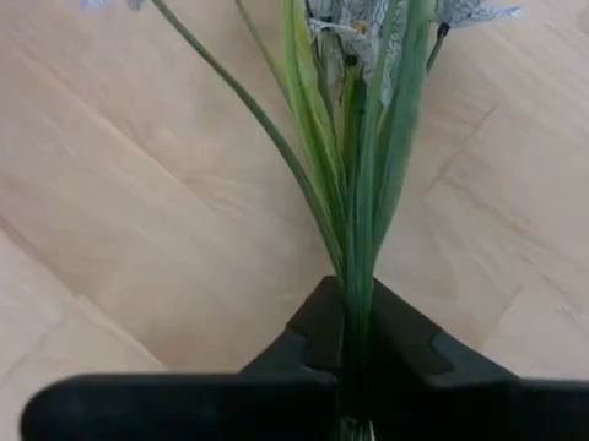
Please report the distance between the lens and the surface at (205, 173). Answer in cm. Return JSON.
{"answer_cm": 13.7}
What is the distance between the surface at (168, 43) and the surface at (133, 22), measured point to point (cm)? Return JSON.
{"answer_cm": 1.6}
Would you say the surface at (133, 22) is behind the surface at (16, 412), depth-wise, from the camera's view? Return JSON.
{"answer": true}
